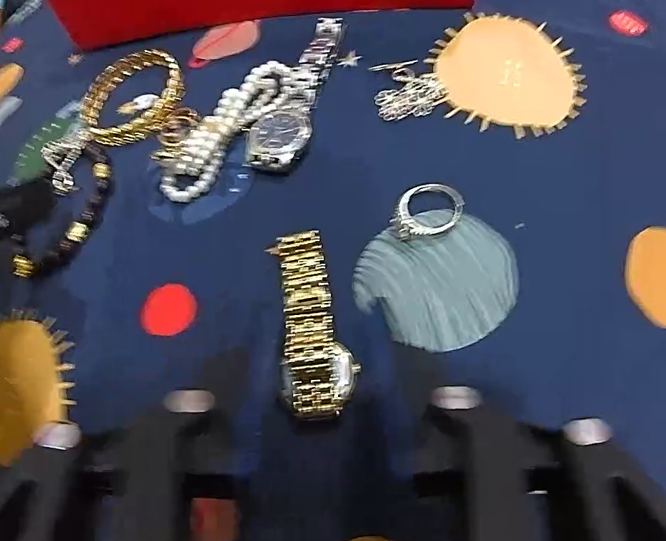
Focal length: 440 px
Depth-wise, of pixel <565, 156> and pixel <426, 52>, the nearer is pixel <565, 156>.
The Euclidean distance from pixel <341, 0> to pixel <623, 223> measures 16.2cm.
The estimated distance from pixel <205, 77> to pixel <26, 351> is 14.8cm.
Pixel <205, 77> sits 19.0cm from the camera.
The depth of pixel <26, 351> is 14.2cm.
